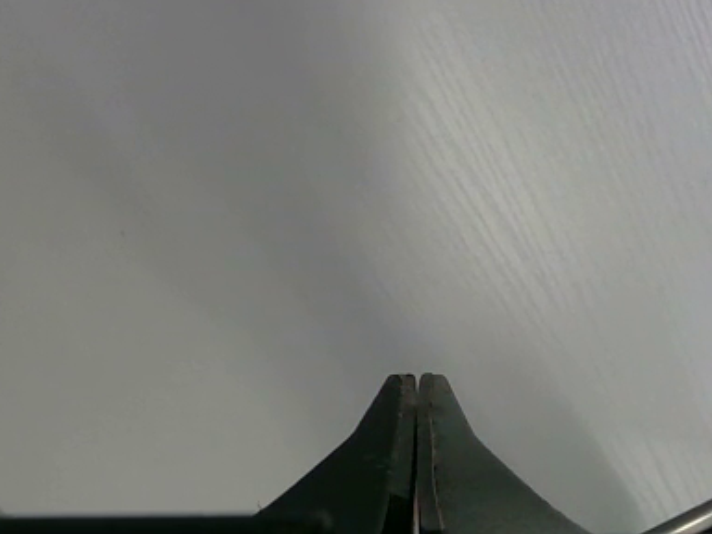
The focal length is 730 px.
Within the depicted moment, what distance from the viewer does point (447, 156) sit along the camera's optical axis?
29.4 cm

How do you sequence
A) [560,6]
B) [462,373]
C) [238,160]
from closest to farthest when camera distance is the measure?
1. [560,6]
2. [238,160]
3. [462,373]

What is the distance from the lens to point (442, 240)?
30.5cm

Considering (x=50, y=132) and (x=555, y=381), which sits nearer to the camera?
(x=50, y=132)

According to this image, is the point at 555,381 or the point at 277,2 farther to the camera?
the point at 555,381

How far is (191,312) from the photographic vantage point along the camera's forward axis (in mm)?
317

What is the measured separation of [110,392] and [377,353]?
121 mm

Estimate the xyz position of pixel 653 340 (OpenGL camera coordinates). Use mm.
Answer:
(135, -33, -318)

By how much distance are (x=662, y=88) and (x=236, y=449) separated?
9.60 inches

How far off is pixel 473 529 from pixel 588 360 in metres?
0.27

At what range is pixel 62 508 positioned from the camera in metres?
0.35

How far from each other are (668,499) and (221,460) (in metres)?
0.22

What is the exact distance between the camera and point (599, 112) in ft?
0.94

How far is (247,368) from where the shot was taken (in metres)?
0.33

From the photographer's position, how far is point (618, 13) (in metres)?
0.28

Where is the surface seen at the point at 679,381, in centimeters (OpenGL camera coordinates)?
(15.1, -5.3, -32.5)

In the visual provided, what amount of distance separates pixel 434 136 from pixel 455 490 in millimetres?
222

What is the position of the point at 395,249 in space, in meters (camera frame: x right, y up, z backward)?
(0.017, 0.007, -0.307)

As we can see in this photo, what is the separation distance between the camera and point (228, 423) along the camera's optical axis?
335 millimetres

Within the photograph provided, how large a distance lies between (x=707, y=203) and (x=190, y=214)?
0.710 feet

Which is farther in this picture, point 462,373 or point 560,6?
point 462,373

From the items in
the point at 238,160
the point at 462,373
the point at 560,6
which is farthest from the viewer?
the point at 462,373

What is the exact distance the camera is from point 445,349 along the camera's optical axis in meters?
0.32
